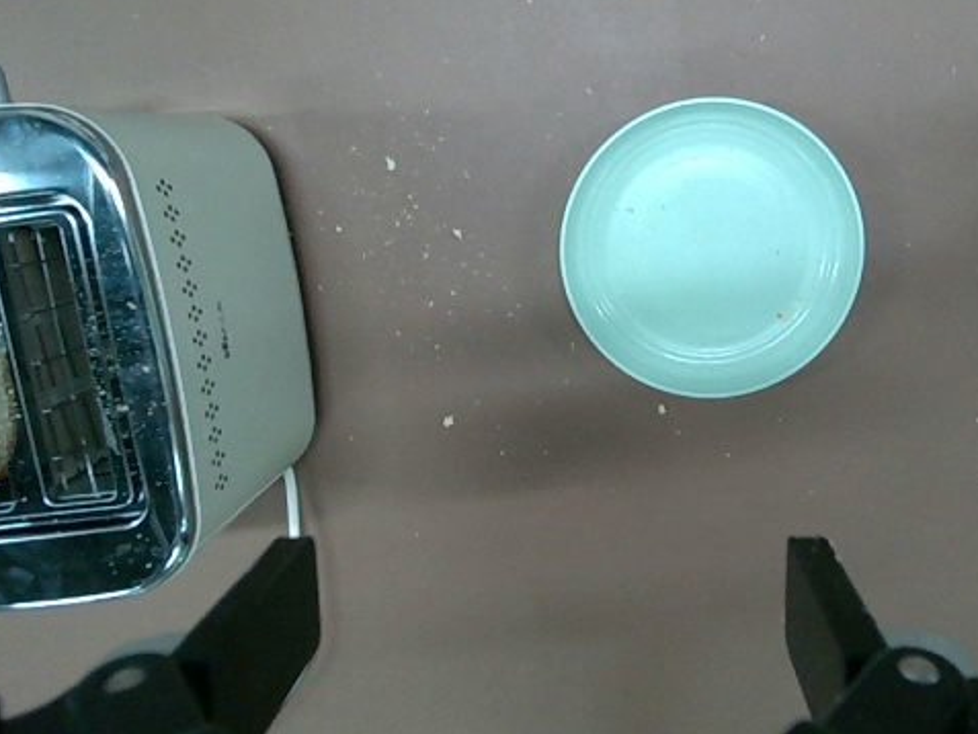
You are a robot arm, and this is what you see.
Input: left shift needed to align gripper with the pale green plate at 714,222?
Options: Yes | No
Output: No
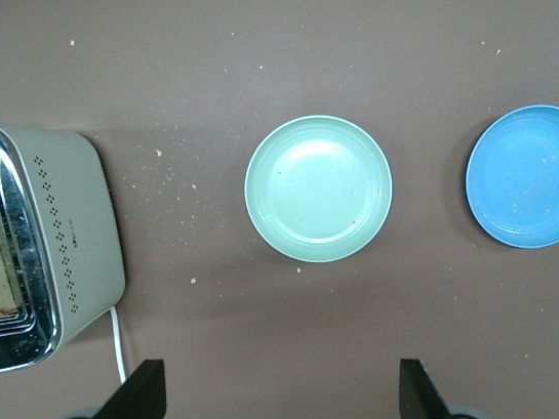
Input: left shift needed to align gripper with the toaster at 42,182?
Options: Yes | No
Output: Yes
